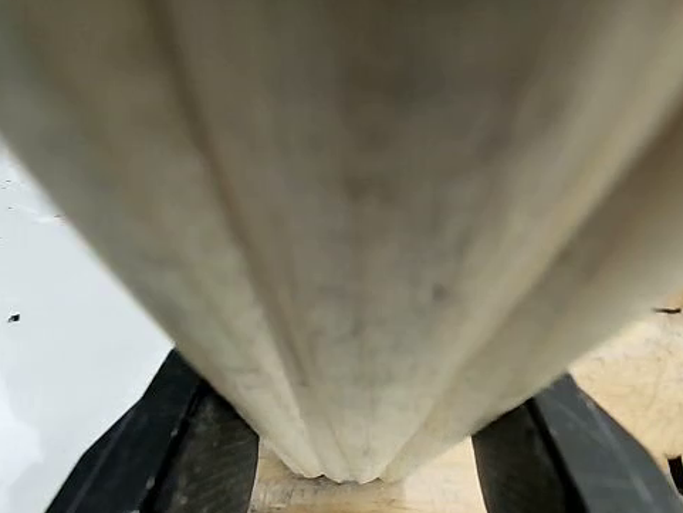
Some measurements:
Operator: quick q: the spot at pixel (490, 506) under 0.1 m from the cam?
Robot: yes
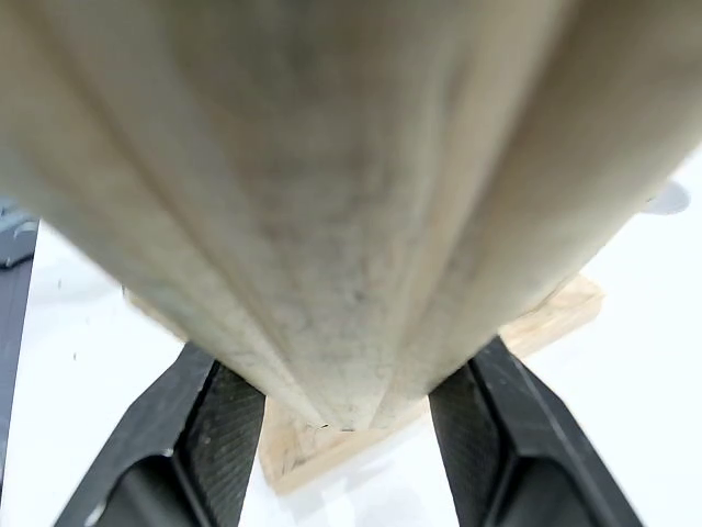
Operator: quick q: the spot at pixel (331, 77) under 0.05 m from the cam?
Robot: yes
